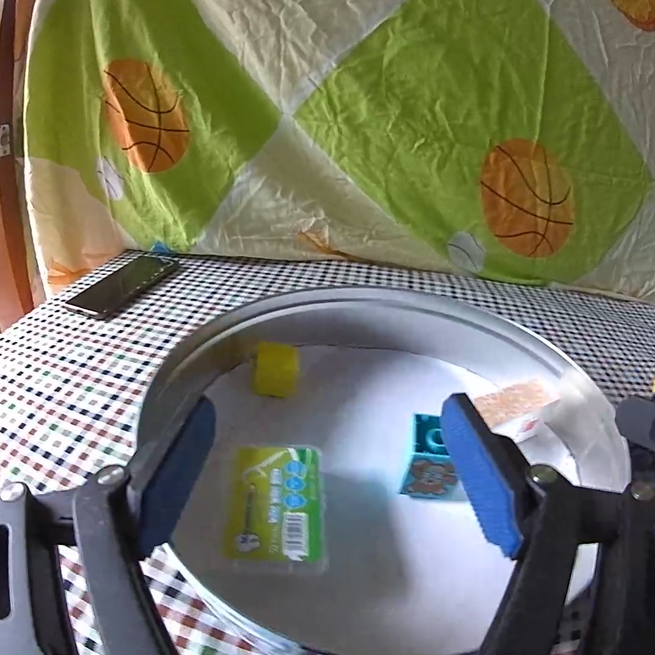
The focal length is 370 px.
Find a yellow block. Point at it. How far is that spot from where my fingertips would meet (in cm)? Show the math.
Where the fingertips would meet: pixel (325, 399), depth ≈ 13.1 cm
Yellow block: pixel (277, 362), depth ≈ 25.3 cm
Ahead = object depth − fingertip depth = 25.3 − 13.1 = 12.2 cm
Right of the fingertips ≈ -3.3 cm
Down from the fingertips ≈ 0.7 cm
Distance = √(ahead² + right² + down²) = √(12.2² + (-3.3)² + 0.7²) = 12.7 cm
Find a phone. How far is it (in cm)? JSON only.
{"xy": [111, 293], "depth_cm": 38.7}
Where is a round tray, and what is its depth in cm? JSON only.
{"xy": [410, 588], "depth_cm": 13.9}
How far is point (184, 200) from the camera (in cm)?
45.6
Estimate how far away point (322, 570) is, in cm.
12.9
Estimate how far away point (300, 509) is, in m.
0.154
